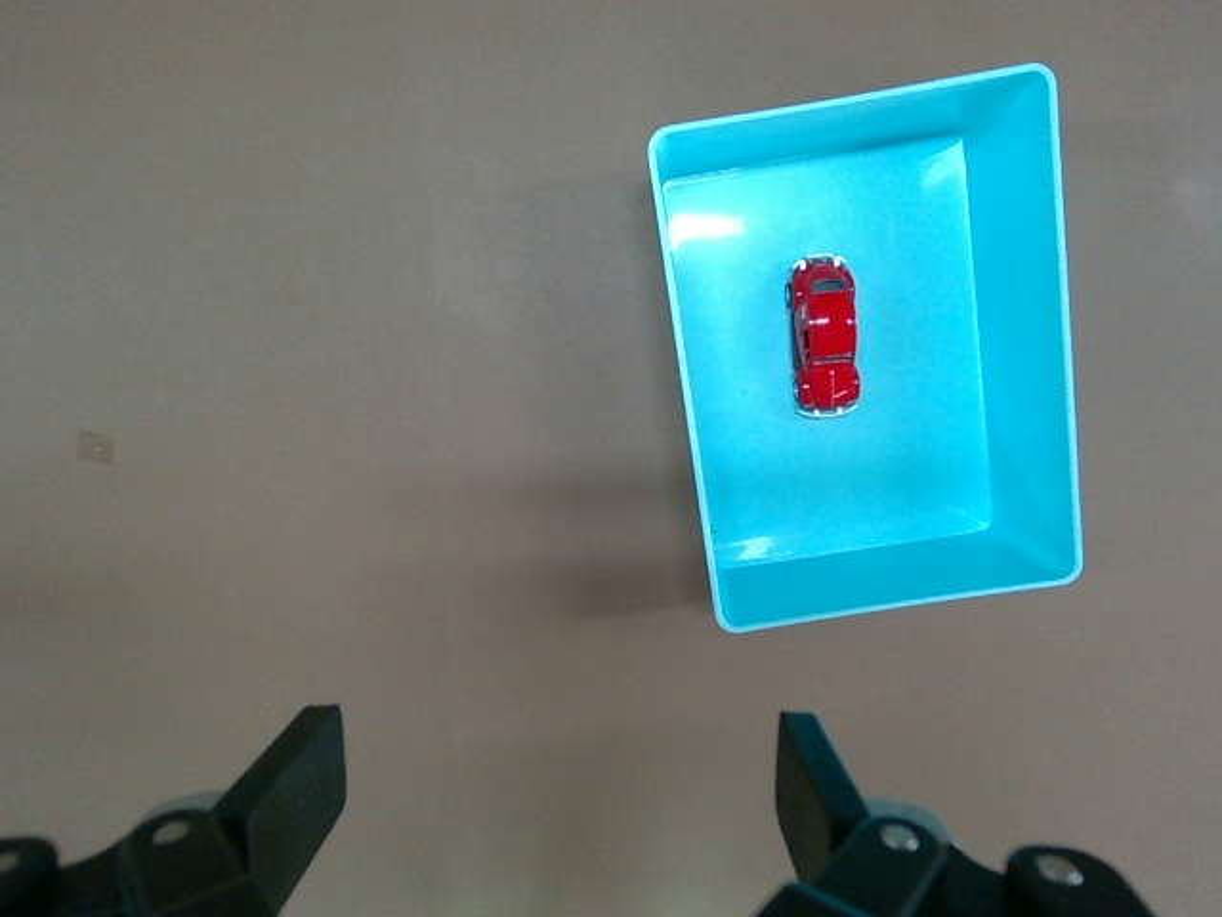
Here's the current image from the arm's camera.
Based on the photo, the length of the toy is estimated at 10.8 centimetres.
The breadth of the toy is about 4.3 centimetres.
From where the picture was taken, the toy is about 51.5 centimetres away.
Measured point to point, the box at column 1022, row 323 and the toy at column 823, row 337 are 13.1 centimetres apart.
